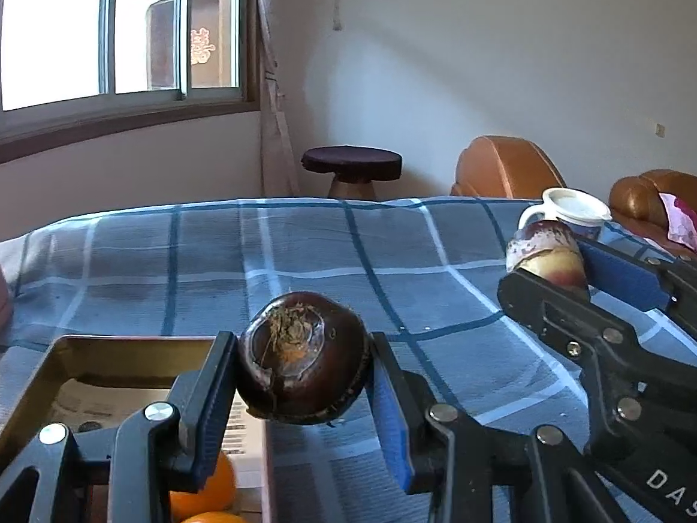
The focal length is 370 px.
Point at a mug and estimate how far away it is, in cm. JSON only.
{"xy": [585, 213], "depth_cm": 35.6}
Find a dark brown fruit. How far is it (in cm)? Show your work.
Pixel: (305, 351)
Endpoints: (240, 349), (368, 366)
Apparent size = sqrt((368 - 240)^2 + (366 - 349)^2) = 129 px
Real size ≈ 3.8 cm
Depth = focal length * real size / apparent size = 370 * 3.8 / 129 = 10.9 cm
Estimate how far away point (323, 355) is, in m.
0.101
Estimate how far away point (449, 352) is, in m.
0.279
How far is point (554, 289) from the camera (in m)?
0.098
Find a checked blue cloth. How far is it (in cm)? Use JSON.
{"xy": [415, 267], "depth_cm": 40.8}
